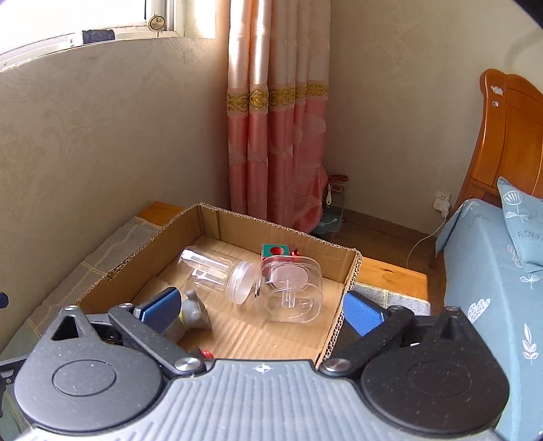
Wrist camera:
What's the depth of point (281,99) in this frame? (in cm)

62.0

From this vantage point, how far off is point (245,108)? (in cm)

58.9

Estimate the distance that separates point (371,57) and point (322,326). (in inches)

45.7

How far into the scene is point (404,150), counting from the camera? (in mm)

1050

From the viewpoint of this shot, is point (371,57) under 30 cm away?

No

